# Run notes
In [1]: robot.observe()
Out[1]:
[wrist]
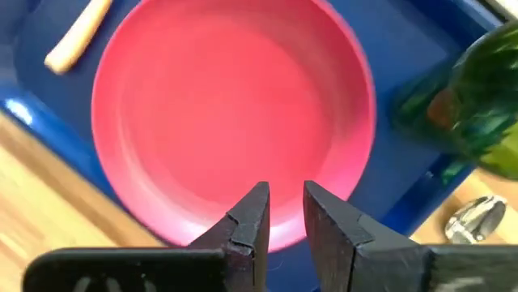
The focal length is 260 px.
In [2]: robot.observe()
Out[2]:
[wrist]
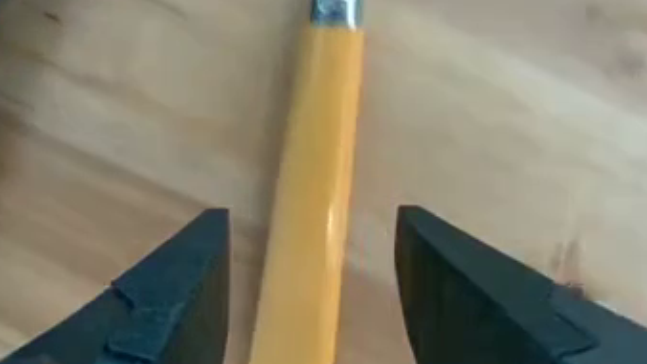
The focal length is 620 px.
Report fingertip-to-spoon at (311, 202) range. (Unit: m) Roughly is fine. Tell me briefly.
approx 0.03 m

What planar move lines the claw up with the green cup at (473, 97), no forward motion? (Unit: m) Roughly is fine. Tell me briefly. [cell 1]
0.11 m right and 0.03 m up should do it.

